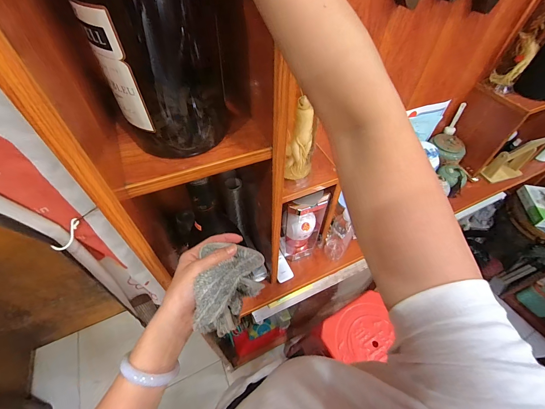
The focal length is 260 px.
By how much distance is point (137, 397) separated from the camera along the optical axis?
29.1 cm

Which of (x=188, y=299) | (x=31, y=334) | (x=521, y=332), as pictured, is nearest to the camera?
(x=188, y=299)

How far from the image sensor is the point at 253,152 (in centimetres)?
38.0

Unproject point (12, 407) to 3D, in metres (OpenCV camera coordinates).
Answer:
(-0.955, 0.743, 1.033)

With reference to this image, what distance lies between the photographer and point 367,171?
198mm

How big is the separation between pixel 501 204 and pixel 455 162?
1.542ft

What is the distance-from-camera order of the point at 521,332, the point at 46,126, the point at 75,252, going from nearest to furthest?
the point at 46,126, the point at 75,252, the point at 521,332

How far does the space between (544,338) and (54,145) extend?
203.5cm

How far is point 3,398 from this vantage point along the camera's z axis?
1.016m

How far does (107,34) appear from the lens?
0.244 m

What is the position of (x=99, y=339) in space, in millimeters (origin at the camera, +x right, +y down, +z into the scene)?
(-873, 678, 1393)

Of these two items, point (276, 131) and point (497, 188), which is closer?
point (276, 131)

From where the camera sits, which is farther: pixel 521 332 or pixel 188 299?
pixel 521 332

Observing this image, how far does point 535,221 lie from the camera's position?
107.1 centimetres

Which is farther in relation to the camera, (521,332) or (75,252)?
(521,332)

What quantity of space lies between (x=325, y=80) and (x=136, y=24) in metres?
0.203

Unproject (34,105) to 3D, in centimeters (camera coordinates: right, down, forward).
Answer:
(-16.5, -6.9, 18.7)

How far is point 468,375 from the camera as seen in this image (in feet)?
0.501

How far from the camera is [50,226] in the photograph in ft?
1.975

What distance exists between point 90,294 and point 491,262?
185.5cm

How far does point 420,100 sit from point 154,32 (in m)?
0.852

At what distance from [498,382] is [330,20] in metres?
0.246

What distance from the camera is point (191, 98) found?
1.112 feet
